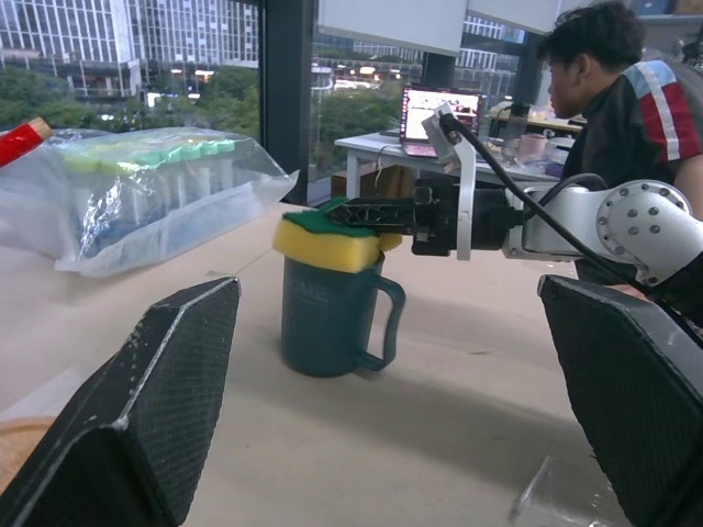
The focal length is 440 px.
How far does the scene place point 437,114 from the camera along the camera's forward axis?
25.9 centimetres

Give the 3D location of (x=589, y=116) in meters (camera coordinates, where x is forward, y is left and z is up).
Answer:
(1.023, -0.568, 0.350)

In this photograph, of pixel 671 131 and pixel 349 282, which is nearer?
pixel 349 282

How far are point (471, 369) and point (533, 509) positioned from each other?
0.417 feet

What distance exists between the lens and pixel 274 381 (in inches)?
13.09

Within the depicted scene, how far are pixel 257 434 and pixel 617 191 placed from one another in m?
0.281

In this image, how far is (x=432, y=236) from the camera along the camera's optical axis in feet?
0.974

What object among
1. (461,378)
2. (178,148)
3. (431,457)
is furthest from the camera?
(178,148)

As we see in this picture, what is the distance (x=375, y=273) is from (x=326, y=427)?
0.364 ft

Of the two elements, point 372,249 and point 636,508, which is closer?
point 636,508

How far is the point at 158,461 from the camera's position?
2.44 inches

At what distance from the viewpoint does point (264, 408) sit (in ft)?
1.002

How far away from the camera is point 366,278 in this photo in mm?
305

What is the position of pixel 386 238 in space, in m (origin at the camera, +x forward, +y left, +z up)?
(0.312, -0.025, 0.018)

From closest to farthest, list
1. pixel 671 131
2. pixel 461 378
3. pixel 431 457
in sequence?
pixel 431 457 → pixel 461 378 → pixel 671 131

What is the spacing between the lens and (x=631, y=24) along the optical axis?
0.958 metres

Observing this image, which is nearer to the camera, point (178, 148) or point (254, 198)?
point (178, 148)

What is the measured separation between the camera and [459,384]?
34.3 cm

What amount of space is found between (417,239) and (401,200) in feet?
0.100

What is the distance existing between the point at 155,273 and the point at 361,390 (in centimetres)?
28.2

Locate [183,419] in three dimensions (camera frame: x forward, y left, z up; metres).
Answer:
(0.071, 0.027, -0.026)

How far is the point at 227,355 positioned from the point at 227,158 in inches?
21.49

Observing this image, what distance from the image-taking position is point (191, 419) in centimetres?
7.3
